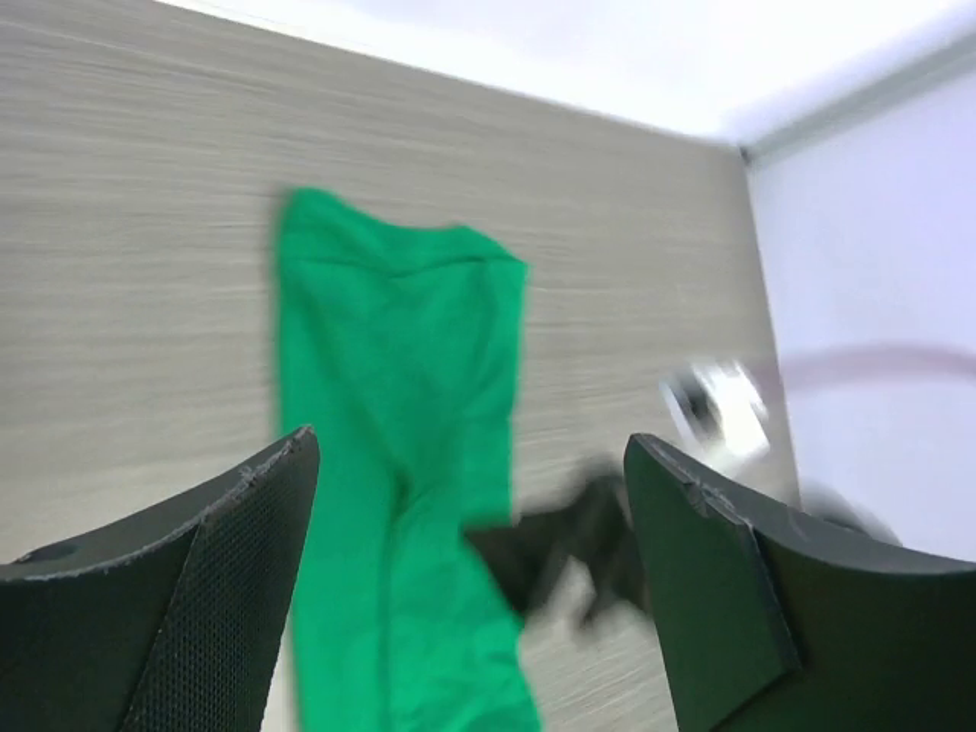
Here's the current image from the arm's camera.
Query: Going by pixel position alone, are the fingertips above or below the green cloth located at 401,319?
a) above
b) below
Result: b) below
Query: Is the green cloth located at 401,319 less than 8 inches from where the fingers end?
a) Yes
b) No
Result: b) No
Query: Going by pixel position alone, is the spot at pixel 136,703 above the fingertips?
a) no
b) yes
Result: a) no
